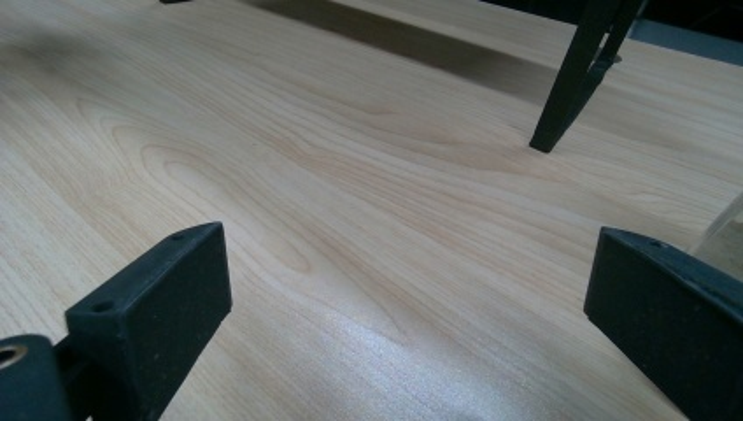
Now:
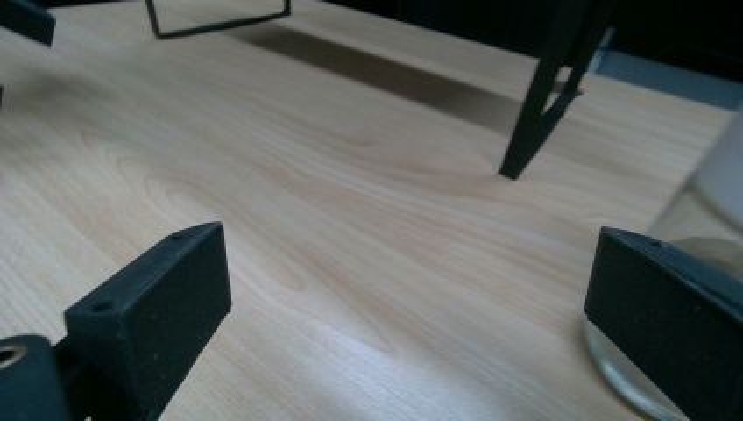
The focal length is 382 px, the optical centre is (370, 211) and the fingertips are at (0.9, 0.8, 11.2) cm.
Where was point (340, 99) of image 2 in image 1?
[355, 65]
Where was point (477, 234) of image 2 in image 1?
[505, 214]
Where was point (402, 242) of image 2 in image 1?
[420, 223]
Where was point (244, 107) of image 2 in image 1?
[249, 75]
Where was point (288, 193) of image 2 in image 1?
[296, 165]
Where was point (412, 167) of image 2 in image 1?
[433, 139]
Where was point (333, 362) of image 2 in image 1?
[344, 356]
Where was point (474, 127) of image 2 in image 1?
[501, 95]
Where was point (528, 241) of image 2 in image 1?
[563, 223]
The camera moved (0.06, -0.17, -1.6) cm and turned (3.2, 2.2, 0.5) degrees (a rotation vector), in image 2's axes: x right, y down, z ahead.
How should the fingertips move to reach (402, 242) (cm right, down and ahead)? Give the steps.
Same point in image 1: (420, 223)
Lens distortion: small
Without the rotation = (420, 223) rotated by (-3.2, -2.2, -0.5) degrees = (405, 244)
Parallax in x = 405 - 402 = 3 px, too small to triangulate
Depth by eye ~ 15.0 cm
Right of the camera = (x - centre x) * depth / focal length = (402 - 370) * 15.0 / 382 = 1.3 cm
Down from the camera = (y - centre y) * depth / focal length = (242 - 211) * 15.0 / 382 = 1.2 cm
Offset = (right, down, depth) - fingertips = (1.3, 1.2, 15.0) - (0.9, 0.8, 11.2) = (0.4, 0.4, 3.8) cm
Between the fingers? no
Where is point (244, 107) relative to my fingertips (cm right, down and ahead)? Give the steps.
Same point in image 1: (249, 75)
Lens distortion: small, but the shift is too small to rely on once the turn is undone
Depth by eye ~ 22.5 cm
Right of the camera = (x - centre x) * depth / focal length = (244 - 370) * 22.5 / 382 = -7.4 cm
Down from the camera = (y - centre y) * depth / focal length = (107 - 211) * 22.5 / 382 = -6.1 cm
Offset = (right, down, depth) - fingertips = (-7.4, -6.1, 22.5) - (0.9, 0.8, 11.2) = (-8.3, -6.9, 11.3) cm
Between the fingers? no
